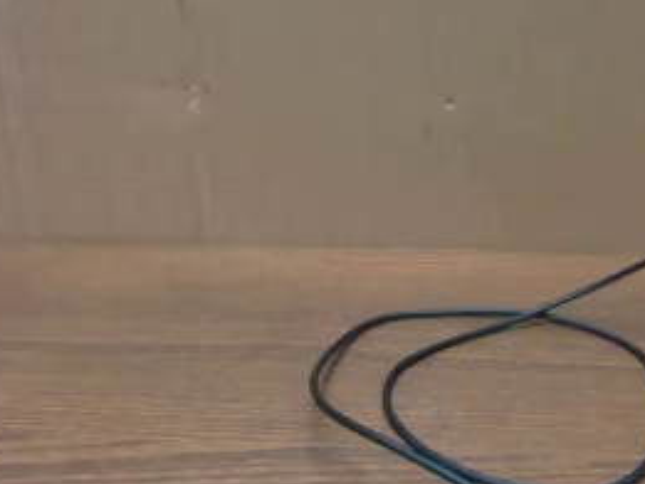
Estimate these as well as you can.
Operator: What's nearer the camera in this picture, point (433,287) or point (191,416)?
Robot: Point (191,416)
Operator: From where this photo was taken, how far away is point (324,455), in metres?
Robot: 0.403 m
Operator: Of the two, point (562,48) and point (586,369), which is closest to the camera?
Robot: Point (586,369)
Operator: whether point (193,346) is farther from the viewer than point (206,433)
Robot: Yes
Operator: Measure the straight-line distance from point (562,48) to point (324,455). (Unit: metres)
Robot: 0.344 m
